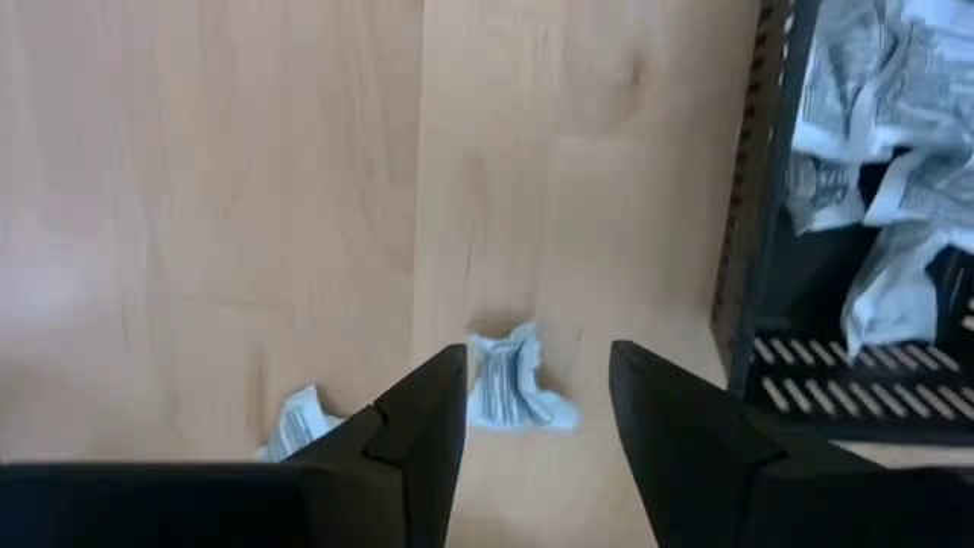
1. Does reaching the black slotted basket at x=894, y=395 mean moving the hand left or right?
Right.
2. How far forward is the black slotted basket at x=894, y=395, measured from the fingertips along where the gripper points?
Approximately 1.4 in.
